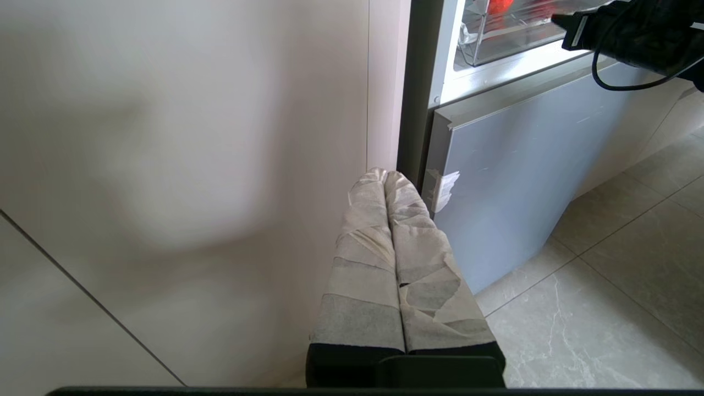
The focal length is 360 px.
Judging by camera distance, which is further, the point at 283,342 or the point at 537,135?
the point at 283,342

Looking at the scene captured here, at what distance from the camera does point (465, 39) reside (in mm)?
537

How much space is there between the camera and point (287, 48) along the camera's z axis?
400 mm

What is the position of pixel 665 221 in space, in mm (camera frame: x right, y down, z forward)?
(1248, 71, 1412)

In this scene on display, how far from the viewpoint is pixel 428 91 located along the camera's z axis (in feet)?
1.814

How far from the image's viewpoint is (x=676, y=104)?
51.89 inches

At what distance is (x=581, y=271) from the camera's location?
126.6cm

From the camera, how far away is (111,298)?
46.8cm

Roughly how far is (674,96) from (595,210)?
1.548ft

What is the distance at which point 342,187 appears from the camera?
0.601 metres

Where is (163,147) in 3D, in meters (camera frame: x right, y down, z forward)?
(-0.206, -0.061, 0.387)

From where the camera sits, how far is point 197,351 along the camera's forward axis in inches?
25.76

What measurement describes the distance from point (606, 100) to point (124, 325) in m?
0.998

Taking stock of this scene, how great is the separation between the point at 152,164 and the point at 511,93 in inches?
21.88

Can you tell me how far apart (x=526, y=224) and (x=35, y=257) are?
102.9 cm

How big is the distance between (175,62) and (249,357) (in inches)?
25.39

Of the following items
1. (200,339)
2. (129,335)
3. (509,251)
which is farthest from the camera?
(509,251)

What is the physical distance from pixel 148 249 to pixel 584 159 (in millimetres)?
996

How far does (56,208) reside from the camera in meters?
0.360

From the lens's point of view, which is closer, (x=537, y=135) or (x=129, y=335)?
(x=129, y=335)

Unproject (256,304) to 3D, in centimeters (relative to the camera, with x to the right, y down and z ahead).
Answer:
(-18.1, 19.0, 67.0)

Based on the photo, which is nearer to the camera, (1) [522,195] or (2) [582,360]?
(1) [522,195]

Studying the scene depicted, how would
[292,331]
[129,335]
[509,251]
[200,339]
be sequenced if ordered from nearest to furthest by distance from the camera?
[129,335] → [200,339] → [292,331] → [509,251]
